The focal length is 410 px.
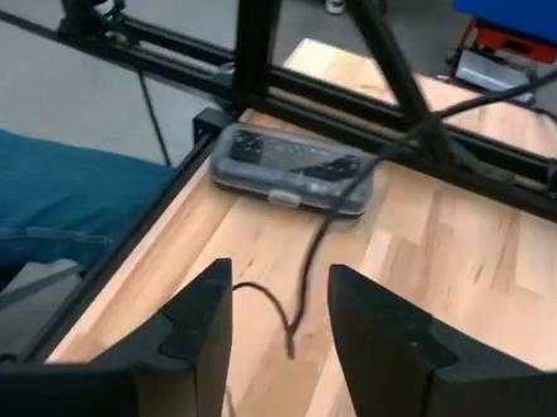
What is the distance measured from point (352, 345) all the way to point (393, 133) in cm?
41.6

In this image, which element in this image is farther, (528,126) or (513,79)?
(513,79)

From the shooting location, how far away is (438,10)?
2.318 m

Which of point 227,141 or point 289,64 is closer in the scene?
point 227,141

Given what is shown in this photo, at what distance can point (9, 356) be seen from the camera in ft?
0.934

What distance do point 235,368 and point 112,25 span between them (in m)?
0.452

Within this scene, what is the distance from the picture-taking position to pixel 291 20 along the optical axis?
2.062 metres

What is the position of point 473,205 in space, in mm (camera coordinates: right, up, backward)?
(198, 3, -436)

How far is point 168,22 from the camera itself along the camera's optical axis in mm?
1924

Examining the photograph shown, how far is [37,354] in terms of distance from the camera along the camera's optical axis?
0.286m

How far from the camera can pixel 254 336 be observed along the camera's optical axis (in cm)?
31.9

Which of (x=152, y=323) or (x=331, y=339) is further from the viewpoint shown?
(x=331, y=339)

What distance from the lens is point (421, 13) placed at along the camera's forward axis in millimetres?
2278

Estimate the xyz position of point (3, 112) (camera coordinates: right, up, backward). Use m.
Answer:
(-1.014, 0.356, -1.420)

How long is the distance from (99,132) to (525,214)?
136.1 cm

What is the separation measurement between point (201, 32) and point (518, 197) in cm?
178.9

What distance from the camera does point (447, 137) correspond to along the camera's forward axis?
0.427 meters
